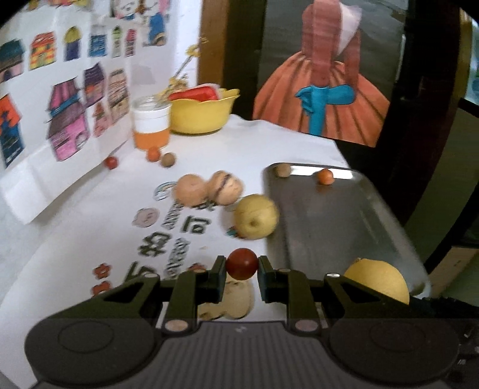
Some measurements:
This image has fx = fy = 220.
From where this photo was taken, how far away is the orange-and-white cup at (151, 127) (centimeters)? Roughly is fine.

40 cm

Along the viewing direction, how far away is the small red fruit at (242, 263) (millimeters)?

144 mm

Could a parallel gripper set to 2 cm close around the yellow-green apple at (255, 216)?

no

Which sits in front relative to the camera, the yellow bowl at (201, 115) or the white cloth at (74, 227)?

the white cloth

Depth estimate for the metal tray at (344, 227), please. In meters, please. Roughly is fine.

0.30 m

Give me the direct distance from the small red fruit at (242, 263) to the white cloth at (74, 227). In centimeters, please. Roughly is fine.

25 cm

